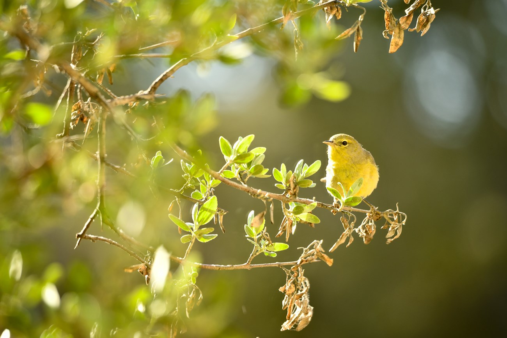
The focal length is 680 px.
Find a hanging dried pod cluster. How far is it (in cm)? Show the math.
Location: (300, 288)
Edge pixels: (290, 329), (314, 240)
Size in pixels = √((314 - 290)² + (329 - 240)²) = 92 px
Real size ≈ 8.6 cm
Distance = focal length · real size / size in pixels = 680 · 8.6 / 92 = 63.6 cm
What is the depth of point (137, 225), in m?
0.375
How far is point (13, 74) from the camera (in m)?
0.417
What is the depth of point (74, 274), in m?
0.391
